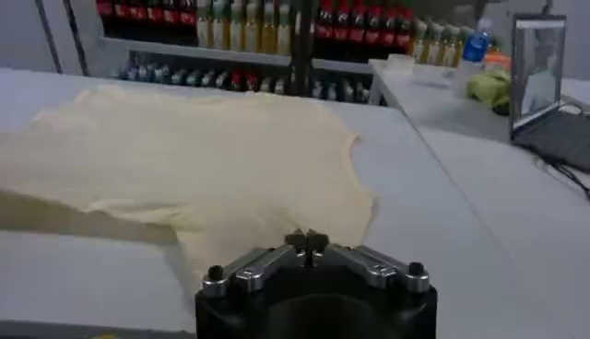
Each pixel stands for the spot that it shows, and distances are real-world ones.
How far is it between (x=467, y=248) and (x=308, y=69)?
3.740 ft

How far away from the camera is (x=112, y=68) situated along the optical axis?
4.906 feet

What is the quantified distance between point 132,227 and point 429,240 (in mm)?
346

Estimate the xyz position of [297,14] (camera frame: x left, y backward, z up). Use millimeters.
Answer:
(6, -1261, 669)

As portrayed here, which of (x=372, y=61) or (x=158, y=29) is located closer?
(x=372, y=61)

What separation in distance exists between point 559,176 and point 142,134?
743 mm

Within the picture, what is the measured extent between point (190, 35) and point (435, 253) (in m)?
1.430

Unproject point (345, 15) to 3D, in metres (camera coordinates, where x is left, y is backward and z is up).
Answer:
(-0.205, -1.335, 0.704)

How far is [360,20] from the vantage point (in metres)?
1.343

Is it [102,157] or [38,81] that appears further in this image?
[38,81]

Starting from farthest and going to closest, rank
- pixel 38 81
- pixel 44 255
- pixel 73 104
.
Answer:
pixel 38 81, pixel 73 104, pixel 44 255

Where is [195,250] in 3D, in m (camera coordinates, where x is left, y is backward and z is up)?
(0.107, -0.317, -0.078)

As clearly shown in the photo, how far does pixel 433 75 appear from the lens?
3.663 ft

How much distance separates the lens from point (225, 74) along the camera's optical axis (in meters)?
1.550

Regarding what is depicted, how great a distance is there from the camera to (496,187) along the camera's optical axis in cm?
49.2

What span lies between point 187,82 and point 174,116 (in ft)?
3.240

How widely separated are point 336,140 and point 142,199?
345mm

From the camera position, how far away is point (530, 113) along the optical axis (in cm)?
69.6

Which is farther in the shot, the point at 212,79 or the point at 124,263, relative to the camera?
the point at 212,79

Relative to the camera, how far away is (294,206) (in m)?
0.396

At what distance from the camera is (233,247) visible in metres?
0.326

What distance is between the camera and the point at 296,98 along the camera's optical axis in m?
0.738

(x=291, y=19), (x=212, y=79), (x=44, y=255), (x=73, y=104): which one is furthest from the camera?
(x=212, y=79)
